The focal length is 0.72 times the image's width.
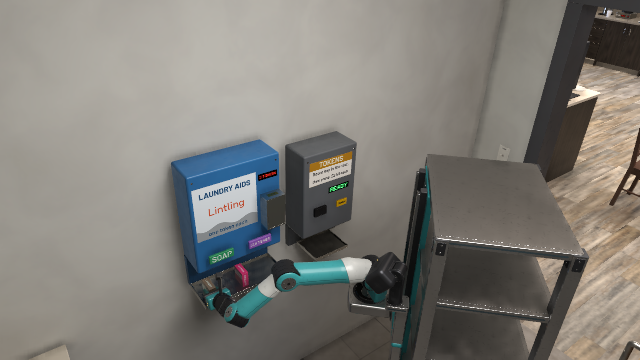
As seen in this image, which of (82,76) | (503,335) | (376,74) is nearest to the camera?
(82,76)

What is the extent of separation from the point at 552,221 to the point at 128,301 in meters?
1.648

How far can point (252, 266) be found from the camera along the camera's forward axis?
86.64 inches

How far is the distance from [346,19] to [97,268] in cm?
144.3

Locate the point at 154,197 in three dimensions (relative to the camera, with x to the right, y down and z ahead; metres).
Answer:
(-0.650, 0.069, 1.813)

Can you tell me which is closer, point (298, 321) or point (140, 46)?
point (140, 46)

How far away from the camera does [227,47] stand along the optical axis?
173.0 centimetres

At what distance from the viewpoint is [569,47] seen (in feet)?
7.745

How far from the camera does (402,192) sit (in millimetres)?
2782

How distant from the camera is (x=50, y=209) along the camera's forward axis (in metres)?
1.596

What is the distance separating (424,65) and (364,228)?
0.974 m

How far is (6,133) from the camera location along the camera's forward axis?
1.421 m

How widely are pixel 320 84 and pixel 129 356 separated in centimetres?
149.1

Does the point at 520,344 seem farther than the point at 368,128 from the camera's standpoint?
No

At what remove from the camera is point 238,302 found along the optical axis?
5.517ft

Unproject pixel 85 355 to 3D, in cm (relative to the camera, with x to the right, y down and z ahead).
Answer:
(-98.1, 73.4, 193.2)

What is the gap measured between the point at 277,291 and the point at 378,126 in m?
1.112

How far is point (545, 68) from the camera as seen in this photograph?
250.4 centimetres

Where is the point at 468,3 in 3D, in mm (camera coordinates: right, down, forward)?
(778, -925, 2420)

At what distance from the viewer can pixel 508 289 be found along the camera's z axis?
1.413 m

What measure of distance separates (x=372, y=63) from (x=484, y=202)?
103.4 cm

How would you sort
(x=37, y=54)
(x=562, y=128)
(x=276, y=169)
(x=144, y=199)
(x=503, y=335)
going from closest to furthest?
(x=37, y=54) → (x=503, y=335) → (x=144, y=199) → (x=276, y=169) → (x=562, y=128)

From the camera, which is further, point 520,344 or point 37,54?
point 520,344
